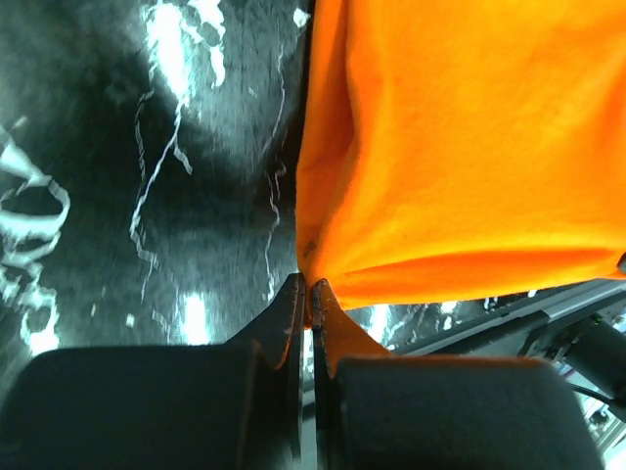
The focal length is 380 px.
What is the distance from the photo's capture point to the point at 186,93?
12.5 centimetres

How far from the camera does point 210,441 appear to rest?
30 mm

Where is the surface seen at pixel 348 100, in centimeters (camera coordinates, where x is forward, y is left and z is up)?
(14.0, -1.3, 5.1)

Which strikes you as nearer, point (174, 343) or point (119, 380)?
point (119, 380)

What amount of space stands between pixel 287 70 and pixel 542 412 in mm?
133

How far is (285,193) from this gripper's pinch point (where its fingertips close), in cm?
4.2

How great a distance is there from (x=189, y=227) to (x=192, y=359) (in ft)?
0.403

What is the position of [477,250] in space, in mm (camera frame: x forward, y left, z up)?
(176, -75, -5)

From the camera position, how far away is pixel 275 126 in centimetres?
14.6

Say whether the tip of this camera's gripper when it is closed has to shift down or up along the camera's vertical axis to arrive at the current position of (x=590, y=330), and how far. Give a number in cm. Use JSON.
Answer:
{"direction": "down", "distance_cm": 8.1}

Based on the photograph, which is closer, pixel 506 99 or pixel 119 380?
pixel 119 380

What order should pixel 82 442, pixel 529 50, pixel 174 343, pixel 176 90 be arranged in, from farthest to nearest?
pixel 174 343 → pixel 529 50 → pixel 176 90 → pixel 82 442

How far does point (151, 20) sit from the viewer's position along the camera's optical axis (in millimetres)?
111

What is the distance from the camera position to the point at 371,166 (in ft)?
0.457

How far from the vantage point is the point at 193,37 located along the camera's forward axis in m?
0.118

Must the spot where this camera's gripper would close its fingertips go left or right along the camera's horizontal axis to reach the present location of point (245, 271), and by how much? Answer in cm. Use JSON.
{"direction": "left", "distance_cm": 2.9}

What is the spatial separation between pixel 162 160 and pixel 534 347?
399 millimetres

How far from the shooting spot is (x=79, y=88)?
0.111 m

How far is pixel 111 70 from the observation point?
112mm

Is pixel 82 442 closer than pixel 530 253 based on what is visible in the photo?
Yes

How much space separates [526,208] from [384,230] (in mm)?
79

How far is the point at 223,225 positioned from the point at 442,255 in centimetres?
9.5

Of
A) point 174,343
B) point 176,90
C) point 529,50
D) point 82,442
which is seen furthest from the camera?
point 174,343

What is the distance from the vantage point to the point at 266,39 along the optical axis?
0.423ft

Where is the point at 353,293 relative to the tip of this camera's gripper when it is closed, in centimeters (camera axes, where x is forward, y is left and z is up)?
(0.9, -1.8, -0.3)

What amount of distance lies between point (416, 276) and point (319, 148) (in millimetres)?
69

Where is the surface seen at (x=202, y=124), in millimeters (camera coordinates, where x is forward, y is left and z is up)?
(133, 39, 40)
